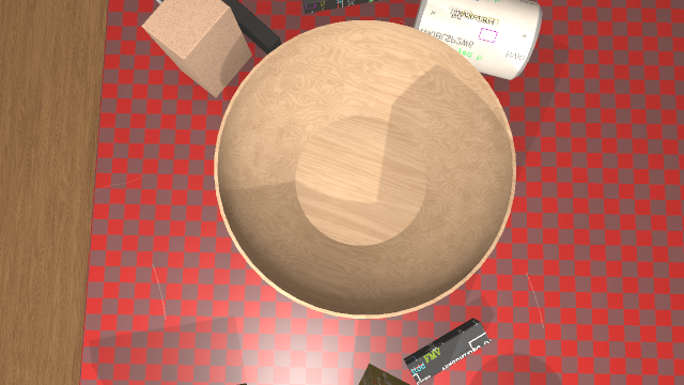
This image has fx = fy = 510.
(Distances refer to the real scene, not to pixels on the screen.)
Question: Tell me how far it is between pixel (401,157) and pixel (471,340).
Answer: Approx. 0.189 m.

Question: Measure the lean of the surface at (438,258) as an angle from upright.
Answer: Approx. 33°.

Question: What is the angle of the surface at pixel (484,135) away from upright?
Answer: Approx. 24°.

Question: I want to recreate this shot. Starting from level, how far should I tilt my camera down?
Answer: Approx. 84°.

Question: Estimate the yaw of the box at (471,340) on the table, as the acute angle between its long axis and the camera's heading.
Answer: Approx. 60°.

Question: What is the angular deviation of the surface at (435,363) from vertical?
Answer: Approx. 90°.

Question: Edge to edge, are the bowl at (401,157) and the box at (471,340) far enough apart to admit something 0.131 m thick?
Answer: Nope.

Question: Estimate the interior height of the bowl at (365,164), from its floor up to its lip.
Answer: Approx. 0.094 m.

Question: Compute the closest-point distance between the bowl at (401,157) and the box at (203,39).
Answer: Approx. 0.045 m.

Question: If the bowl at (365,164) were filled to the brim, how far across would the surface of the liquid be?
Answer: Approx. 0.245 m.

